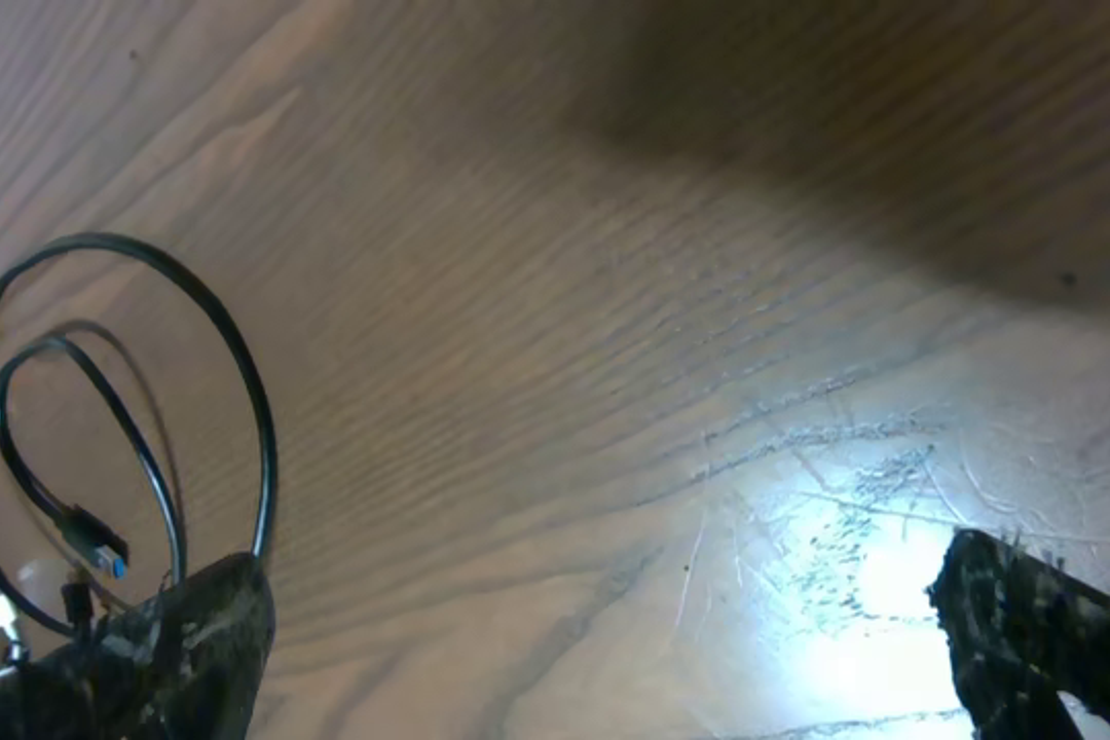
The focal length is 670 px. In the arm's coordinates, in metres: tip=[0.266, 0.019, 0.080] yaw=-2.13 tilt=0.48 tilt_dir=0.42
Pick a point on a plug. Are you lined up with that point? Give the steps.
Plug: at (95, 543)
Where the gripper would land: (725, 445)
Offset right in the picture ≈ -0.295 m
Offset up in the picture ≈ -0.086 m
Picture right, in the arm's axes = (cos(yaw), sin(yaw)) = (cos(-2.13), sin(-2.13)) = (-0.531, -0.848)
Picture up, in the arm's axes = (-sin(yaw), cos(yaw)) = (0.848, -0.531)
Move = offset right × picture right + offset up × picture up = -0.295 × (-0.531, -0.848) + (-0.086) × (0.848, -0.531) = (0.084, 0.296) m
Target = tip + move = (0.266, 0.019) + (0.084, 0.296) = (0.350, 0.315) m
Distance to move = √(0.084² + 0.296²) = 0.308 m
Lined up (within 0.02 m)? 0.308 ≥ 0.02, so no
